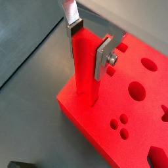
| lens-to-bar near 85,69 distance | 15.1 cm |
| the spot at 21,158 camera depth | 19.9 cm |
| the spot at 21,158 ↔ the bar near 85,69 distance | 18.3 cm |
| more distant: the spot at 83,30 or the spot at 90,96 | the spot at 90,96 |
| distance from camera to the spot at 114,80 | 21.3 cm |
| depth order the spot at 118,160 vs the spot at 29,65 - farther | the spot at 29,65 |
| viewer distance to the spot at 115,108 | 19.0 cm |
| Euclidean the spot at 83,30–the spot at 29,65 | 22.6 cm |
